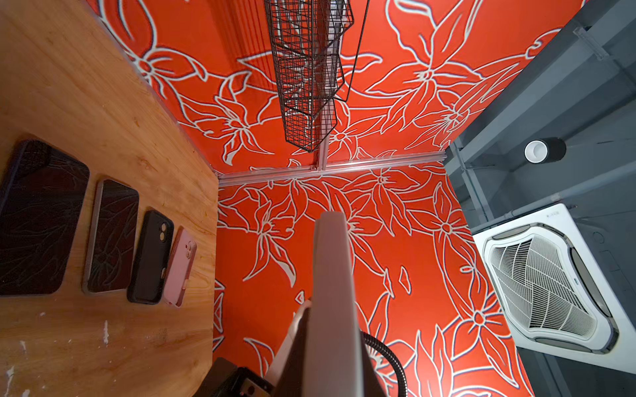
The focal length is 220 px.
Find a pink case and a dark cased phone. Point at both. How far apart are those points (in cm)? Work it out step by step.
Pink case: pixel (184, 248), depth ≈ 51.9 cm
Dark cased phone: pixel (113, 225), depth ≈ 32.6 cm
Difference across the image ≈ 8.1 cm
Depth difference = 51.9 - 32.6 = 19.3 cm
Total distance = sqrt(difference across the image^2 + depth difference^2) = sqrt(8.1^2 + 19.3^2) = 20.9 cm
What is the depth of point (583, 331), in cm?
145.5
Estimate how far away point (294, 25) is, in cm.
42.8
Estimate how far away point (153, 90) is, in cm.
50.3
